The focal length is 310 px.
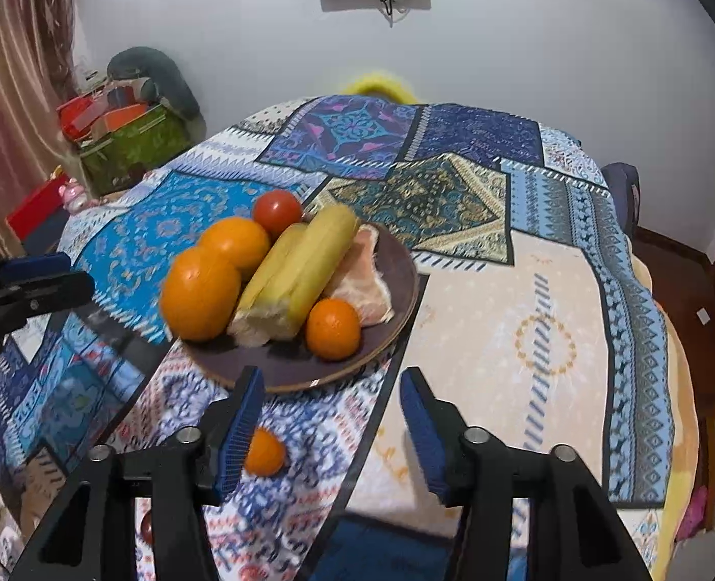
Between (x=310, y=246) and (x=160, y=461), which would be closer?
(x=160, y=461)

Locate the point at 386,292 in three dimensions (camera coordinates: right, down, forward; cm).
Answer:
(2.0, 0.1, 22.1)

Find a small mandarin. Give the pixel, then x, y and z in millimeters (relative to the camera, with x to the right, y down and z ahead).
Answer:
(333, 329), at (-14, 22, 178)

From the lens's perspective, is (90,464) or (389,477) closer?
(90,464)

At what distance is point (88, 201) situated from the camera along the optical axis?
2.131ft

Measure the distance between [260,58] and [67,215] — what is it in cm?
97.5

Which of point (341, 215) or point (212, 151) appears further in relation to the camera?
point (212, 151)

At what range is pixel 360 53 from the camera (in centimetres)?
96.6

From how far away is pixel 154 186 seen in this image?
0.403 m

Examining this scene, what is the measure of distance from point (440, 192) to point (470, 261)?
11.1 centimetres

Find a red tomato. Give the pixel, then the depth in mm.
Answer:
[277, 212], 264 mm

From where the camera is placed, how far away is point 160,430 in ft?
0.552

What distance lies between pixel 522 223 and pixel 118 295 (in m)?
0.443

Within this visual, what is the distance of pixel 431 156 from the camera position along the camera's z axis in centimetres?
38.7

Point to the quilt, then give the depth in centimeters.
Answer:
(517, 308), 22.5 centimeters

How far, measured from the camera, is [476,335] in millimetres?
213

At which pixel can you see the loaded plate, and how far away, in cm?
(287, 369), 19.2 cm

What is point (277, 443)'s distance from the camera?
0.502 feet

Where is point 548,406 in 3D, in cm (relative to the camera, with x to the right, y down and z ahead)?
(12.9, 7.5, 17.1)

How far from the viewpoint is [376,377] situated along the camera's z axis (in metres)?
0.196

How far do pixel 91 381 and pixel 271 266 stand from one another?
195mm

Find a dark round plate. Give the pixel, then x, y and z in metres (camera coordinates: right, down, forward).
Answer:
(390, 318), at (0.022, 0.018, 0.209)
